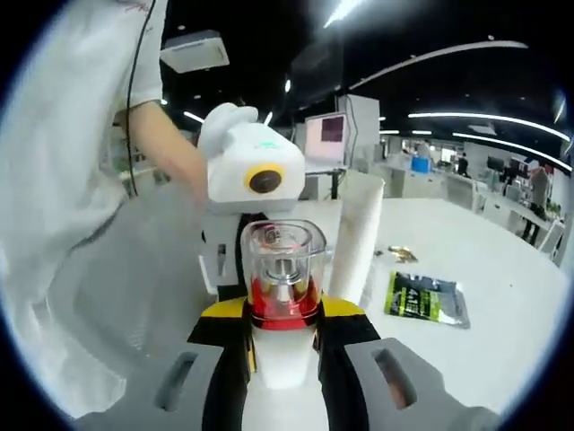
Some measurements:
depth to the surface at 341,305 (metres) = 0.09
front-most of the surface at 306,77, the surface at 351,92 = surface at 306,77
the surface at 299,183 depth from viewpoint (metres) = 0.14
